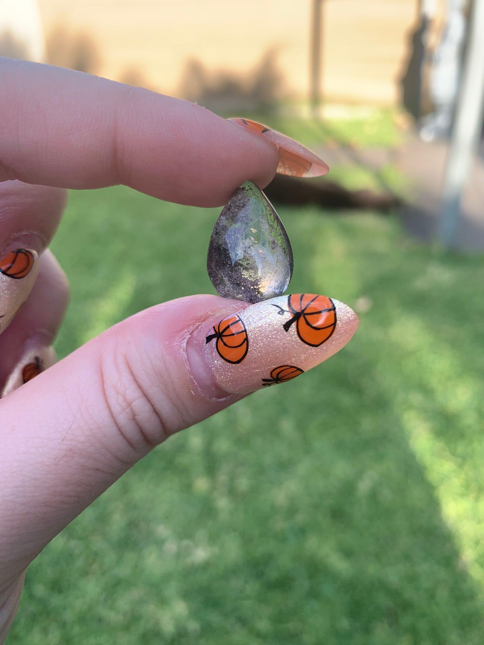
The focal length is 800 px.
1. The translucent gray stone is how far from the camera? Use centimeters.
12.5 centimeters
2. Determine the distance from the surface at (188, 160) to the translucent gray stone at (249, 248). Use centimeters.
2.0 centimeters
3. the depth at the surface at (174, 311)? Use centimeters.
12.4 centimeters
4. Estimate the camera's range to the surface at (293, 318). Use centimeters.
11.6 centimeters
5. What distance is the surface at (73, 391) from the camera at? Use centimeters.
11.9 centimeters
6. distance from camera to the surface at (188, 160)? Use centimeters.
13.3 centimeters
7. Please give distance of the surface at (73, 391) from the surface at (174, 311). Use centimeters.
2.0 centimeters
